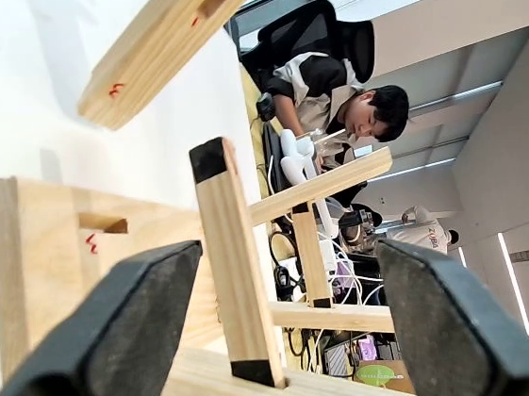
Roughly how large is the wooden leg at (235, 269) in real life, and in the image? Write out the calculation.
True size: about 11.9 cm
Edge pixels: (208, 142), (260, 382)
Apparent size = sqrt((260 - 208)^2 + (382 - 142)^2) = 246 px
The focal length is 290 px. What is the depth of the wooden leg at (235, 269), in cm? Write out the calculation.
Depth = focal length * true size / apparent size = 290 * 11.9 / 246 = 14.0 cm
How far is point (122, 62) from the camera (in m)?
0.18
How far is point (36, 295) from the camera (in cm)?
14.7
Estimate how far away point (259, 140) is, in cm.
67.6
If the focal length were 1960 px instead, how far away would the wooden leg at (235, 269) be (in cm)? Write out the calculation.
Depth = focal length * true size / apparent size = 1960 * 11.9 / 246 = 94.8 cm
